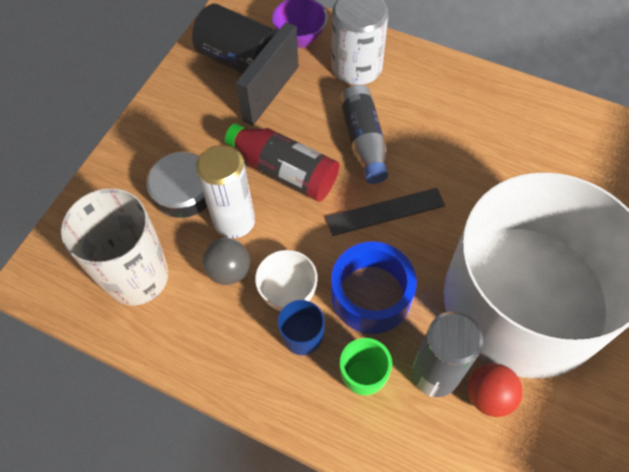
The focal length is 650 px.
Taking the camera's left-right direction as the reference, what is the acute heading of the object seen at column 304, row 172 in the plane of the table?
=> 31°
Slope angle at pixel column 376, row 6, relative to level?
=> 1°
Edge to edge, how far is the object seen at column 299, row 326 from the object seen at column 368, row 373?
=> 3 centimetres
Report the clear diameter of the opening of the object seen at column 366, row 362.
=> 5 centimetres
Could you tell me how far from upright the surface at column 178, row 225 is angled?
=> 90°
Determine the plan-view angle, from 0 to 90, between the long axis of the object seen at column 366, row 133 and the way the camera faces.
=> 8°
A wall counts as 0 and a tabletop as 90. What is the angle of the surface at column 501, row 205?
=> 0°
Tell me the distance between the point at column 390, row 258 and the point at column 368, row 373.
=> 14 centimetres
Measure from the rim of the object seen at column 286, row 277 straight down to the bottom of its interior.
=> 3 centimetres
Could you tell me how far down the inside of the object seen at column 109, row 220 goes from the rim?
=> 13 centimetres
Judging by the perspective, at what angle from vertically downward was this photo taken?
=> 28°
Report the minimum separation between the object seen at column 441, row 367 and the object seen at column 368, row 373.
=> 3 centimetres
